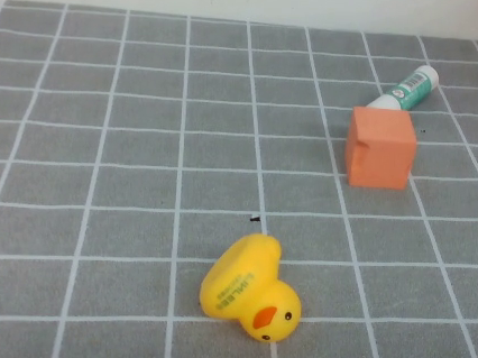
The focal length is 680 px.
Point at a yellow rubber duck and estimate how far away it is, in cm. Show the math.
Pixel: (249, 287)
Edges: (215, 264), (301, 306)
Span in pixels = √((301 - 215)² + (306 - 264)²) = 96 px
Real span ≈ 4.7 cm
Depth = focal length · real span / span in pixels = 680 · 4.7 / 96 = 33.3 cm
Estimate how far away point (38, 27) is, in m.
0.543
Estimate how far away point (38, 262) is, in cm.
35.3
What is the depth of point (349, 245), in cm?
39.0
